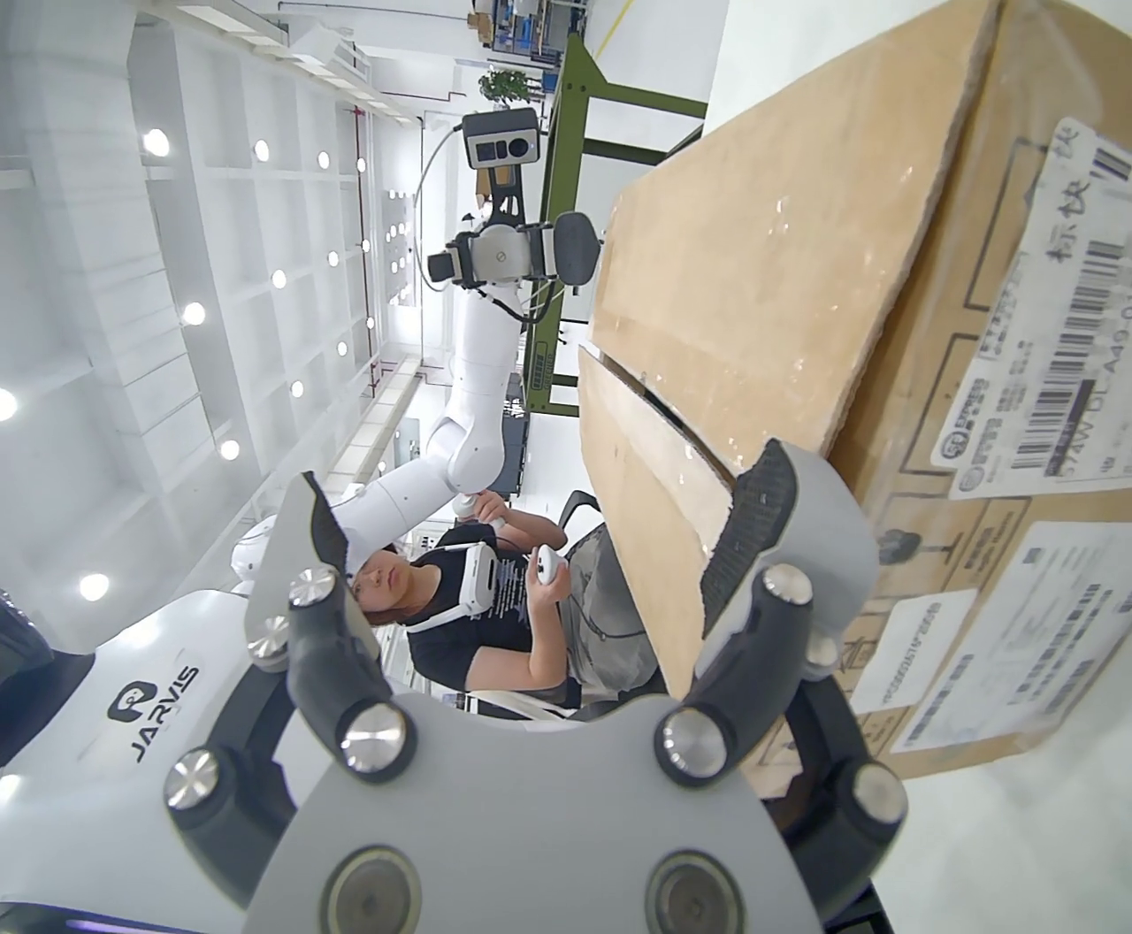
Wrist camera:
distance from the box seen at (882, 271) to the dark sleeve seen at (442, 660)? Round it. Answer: distance from the box seen at (882, 271) to the dark sleeve seen at (442, 660) is roughly 97 cm
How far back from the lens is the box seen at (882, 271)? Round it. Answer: In this image, the depth of the box seen at (882, 271) is roughly 8 cm.
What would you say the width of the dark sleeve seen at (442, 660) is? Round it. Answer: From the image, the width of the dark sleeve seen at (442, 660) is estimated at 9 cm.
